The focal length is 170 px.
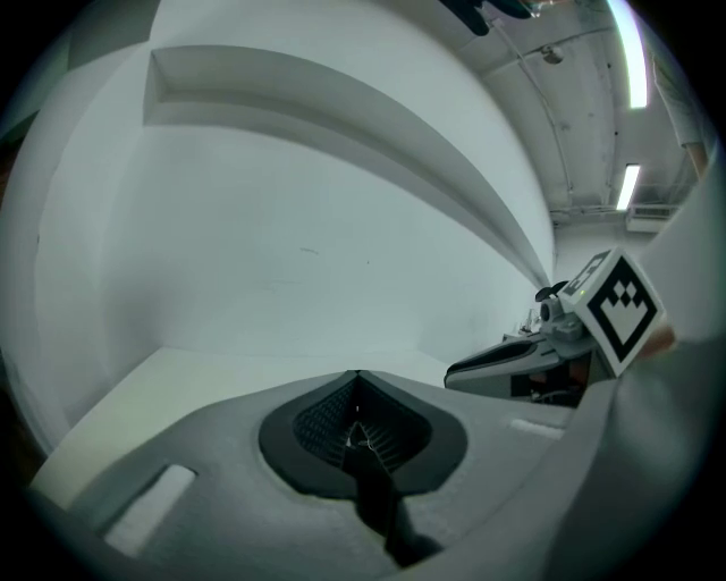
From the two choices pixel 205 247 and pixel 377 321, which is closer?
pixel 205 247

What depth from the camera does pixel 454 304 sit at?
73.6cm

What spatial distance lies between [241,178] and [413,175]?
0.562 metres

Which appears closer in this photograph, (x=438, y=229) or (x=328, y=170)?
(x=328, y=170)

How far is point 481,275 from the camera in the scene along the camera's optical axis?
84.3cm

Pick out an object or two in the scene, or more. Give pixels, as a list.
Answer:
- case (380, 512)

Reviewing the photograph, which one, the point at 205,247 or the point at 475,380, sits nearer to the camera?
the point at 475,380

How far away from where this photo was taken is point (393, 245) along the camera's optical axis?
0.543 m

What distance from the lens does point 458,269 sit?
2.386 ft

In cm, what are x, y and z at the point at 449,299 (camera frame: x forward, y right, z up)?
(71.5, 39.0, -4.6)

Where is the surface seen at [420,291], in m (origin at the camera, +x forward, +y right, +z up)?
(0.619, 0.216, -0.008)

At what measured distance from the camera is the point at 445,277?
68.3 centimetres

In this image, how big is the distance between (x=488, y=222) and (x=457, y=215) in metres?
0.349

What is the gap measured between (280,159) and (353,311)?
467 millimetres

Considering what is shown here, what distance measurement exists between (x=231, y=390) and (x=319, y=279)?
319 millimetres

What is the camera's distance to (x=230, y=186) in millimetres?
315

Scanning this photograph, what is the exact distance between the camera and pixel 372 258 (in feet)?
1.682

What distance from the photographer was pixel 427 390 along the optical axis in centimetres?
7.5
